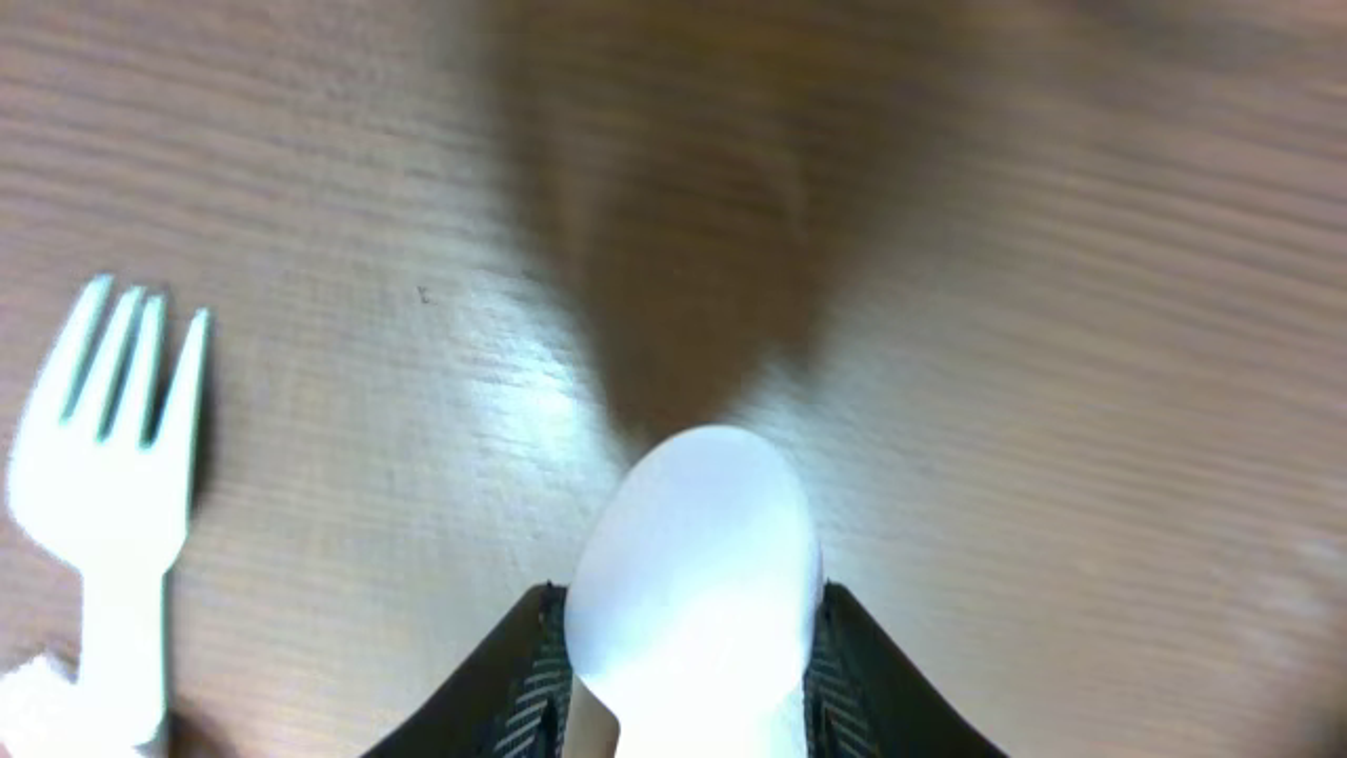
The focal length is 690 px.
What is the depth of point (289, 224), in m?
0.107
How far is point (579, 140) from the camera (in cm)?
10.1
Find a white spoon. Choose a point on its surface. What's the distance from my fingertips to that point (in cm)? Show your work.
Where the fingertips would meet: pixel (672, 622), depth ≈ 9.5 cm
White spoon: pixel (699, 575), depth ≈ 7.7 cm
Forward = object depth − fingertip depth = 7.7 − 9.5 = -1.8 cm
Right of the fingertips ≈ 0.3 cm
Down from the fingertips ≈ -1.2 cm
Straight-line distance = √(forward² + right² + down²) = √((-1.8)² + 0.3² + (-1.2)²) = 2.2 cm
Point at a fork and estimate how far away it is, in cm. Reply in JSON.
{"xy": [99, 470], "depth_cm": 11.4}
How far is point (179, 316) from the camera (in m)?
0.115
